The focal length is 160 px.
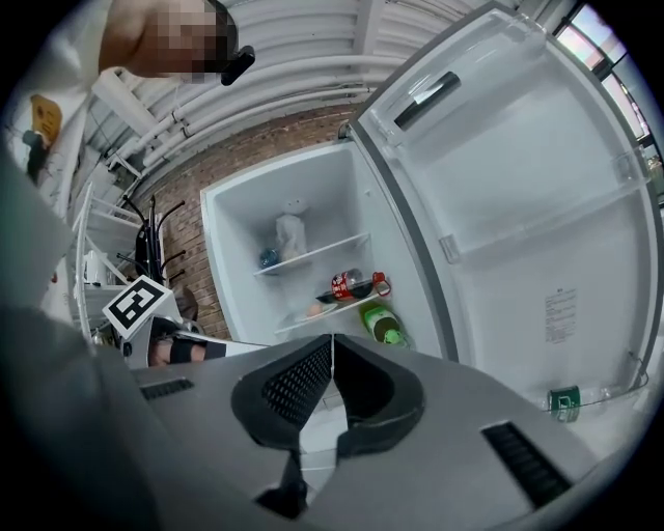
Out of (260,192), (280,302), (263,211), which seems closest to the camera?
(260,192)

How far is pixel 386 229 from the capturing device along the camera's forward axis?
1.285 ft

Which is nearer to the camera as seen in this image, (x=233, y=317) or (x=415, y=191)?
(x=415, y=191)

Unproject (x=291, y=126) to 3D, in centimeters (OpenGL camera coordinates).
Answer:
(-34.6, 113.1, -103.0)

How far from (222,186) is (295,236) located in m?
0.305

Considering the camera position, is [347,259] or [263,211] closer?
[263,211]

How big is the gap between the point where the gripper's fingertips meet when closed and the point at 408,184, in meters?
0.293

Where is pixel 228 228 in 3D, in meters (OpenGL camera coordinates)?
(-0.306, 0.102, -0.407)

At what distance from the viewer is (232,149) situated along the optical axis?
38.72 inches

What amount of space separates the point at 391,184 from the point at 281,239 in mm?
450

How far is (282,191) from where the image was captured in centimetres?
45.7

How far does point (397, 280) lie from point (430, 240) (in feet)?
0.638

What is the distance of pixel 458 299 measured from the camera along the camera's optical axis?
0.233 m

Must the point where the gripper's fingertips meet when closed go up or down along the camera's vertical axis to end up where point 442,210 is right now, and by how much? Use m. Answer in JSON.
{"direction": "up", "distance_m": 0.142}

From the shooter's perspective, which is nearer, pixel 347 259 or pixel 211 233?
pixel 211 233

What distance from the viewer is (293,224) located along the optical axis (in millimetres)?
577

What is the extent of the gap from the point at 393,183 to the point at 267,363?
34.5cm

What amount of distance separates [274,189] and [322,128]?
1060mm

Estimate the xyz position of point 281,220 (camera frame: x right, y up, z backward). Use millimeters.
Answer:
(-194, 162, -567)

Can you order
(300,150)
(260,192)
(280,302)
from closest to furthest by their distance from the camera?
(300,150) < (260,192) < (280,302)

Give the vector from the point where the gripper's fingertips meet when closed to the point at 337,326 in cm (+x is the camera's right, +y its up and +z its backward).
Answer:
(2.9, -24.9, -61.6)

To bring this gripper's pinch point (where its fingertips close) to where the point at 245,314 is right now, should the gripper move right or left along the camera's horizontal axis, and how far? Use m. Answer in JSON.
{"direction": "left", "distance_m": 0.209}

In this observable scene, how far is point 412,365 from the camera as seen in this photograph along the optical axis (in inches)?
2.46

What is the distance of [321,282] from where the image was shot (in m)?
0.754

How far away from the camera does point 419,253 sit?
0.289 meters

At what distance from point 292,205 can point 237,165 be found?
0.883m

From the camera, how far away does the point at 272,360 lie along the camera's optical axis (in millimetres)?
68
